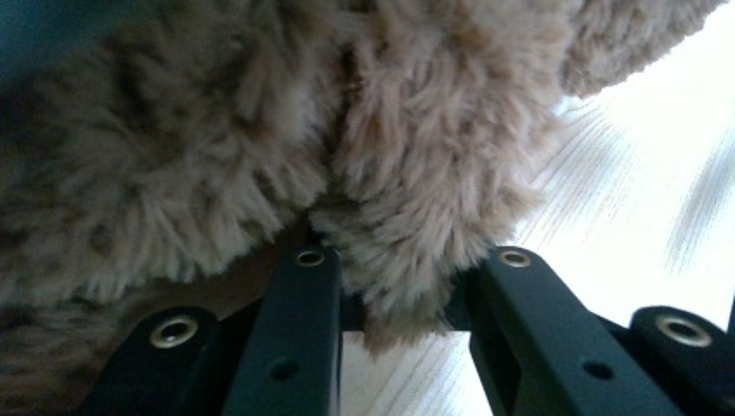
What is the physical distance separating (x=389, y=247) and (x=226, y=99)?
0.140ft

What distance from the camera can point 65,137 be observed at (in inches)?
2.52

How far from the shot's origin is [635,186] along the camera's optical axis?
0.17 metres

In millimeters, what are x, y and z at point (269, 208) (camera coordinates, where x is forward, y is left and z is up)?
(79, 21, 0)

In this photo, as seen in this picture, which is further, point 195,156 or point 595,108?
point 595,108

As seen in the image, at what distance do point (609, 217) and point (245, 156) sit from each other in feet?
0.48

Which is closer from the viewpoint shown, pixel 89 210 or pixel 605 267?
pixel 89 210

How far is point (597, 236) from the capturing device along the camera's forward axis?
0.15 metres

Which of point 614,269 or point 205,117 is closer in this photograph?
point 205,117

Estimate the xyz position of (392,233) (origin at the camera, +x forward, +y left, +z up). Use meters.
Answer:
(0.078, -0.005, -0.005)

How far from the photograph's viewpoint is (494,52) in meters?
0.07

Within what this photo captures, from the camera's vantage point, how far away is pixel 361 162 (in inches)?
2.94

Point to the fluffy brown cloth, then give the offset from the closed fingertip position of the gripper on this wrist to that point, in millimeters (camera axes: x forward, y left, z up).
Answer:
(260, 137), offset (-34, 25, 9)

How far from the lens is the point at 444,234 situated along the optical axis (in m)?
0.08

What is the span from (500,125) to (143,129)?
0.223 ft

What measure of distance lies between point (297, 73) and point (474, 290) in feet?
0.18

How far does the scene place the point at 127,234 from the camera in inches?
2.81

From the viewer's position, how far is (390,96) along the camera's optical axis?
7.2cm
